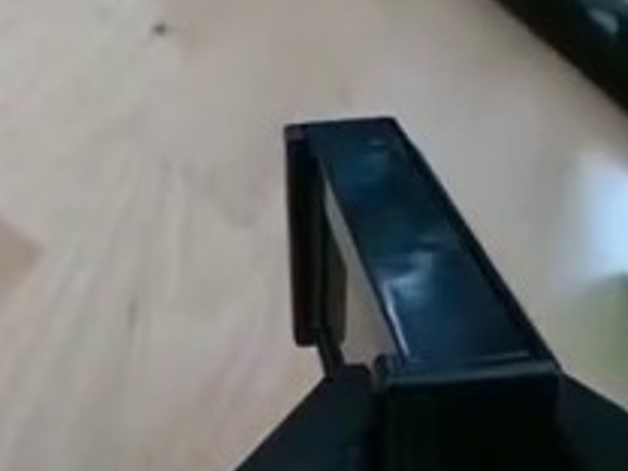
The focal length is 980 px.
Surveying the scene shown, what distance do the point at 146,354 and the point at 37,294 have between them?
0.082ft

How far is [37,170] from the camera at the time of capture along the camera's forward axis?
21.4cm

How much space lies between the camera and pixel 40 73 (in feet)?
0.761

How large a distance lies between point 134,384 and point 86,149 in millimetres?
61

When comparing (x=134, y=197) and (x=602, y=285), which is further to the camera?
(x=602, y=285)

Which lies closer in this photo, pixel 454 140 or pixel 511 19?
pixel 454 140

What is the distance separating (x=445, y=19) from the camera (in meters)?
0.394

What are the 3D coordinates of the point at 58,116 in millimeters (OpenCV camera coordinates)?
(-59, -28, 228)

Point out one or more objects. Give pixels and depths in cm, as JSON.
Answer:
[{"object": "black flat bar", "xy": [397, 282], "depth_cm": 9.6}]

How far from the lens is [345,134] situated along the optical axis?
12.7 centimetres

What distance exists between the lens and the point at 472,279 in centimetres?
9.7

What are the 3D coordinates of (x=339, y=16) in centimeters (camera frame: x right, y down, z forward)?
(0.9, -7.6, 33.9)

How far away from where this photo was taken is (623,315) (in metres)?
0.334

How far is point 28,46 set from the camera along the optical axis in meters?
0.235

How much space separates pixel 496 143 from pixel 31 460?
22.7cm

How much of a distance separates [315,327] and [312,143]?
0.028m

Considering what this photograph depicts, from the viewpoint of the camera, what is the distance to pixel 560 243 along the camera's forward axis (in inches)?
13.30

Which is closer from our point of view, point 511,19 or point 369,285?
point 369,285
